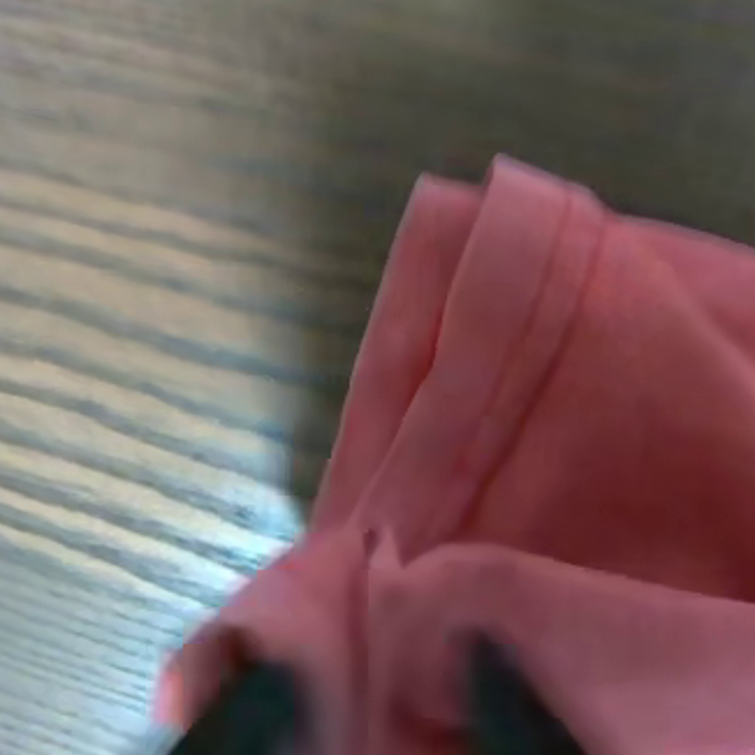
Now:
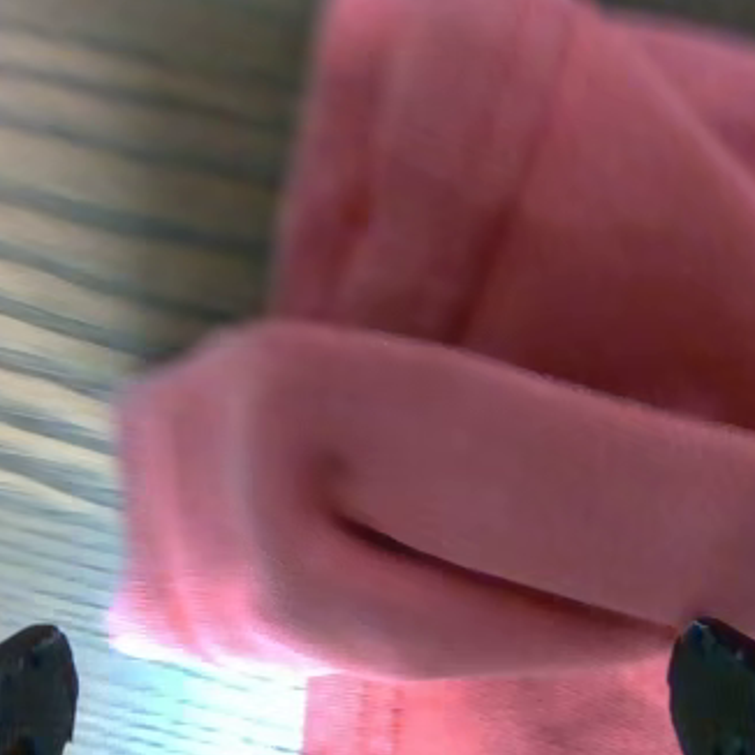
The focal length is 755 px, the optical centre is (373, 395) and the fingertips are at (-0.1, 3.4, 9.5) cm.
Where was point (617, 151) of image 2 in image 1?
[635, 338]
